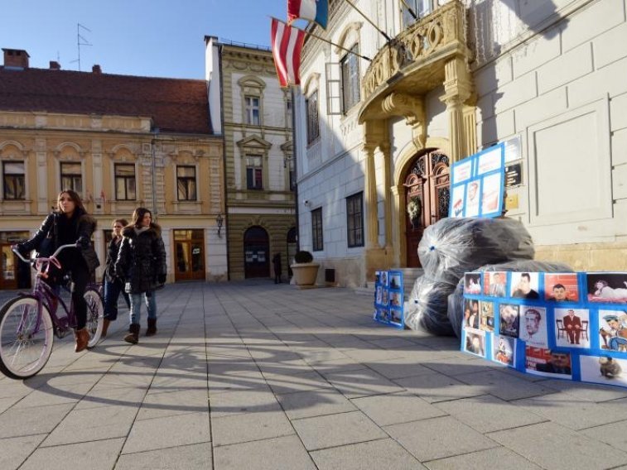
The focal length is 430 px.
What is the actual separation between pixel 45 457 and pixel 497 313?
11.1ft

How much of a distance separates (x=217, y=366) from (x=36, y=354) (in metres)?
1.62

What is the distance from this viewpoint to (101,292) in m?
6.47

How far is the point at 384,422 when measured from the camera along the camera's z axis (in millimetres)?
2580

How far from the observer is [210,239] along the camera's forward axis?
2373 cm

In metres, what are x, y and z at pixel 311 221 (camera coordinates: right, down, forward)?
(-0.09, -0.53, 16.72)

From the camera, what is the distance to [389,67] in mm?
8983

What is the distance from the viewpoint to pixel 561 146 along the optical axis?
611 centimetres

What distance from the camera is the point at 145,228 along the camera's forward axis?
5.51 metres

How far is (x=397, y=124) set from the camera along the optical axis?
10650 mm

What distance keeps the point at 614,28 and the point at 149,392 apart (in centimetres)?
663

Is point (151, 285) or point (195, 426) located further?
point (151, 285)

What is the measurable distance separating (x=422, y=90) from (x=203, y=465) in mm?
8594

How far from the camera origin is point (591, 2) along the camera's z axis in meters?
5.66

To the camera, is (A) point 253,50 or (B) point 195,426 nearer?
(B) point 195,426

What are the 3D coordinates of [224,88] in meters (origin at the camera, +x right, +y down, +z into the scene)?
(-5.09, -8.37, 24.74)

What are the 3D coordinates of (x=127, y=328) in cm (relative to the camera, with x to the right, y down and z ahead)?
(-290, 145, 679)

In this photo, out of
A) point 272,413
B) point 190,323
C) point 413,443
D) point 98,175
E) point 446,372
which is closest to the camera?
point 413,443

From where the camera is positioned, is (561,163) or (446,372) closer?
(446,372)

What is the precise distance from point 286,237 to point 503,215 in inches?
759

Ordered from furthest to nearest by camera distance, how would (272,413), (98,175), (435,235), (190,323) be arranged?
(98,175) → (190,323) → (435,235) → (272,413)

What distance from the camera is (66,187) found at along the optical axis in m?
21.8

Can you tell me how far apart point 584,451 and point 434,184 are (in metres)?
7.70
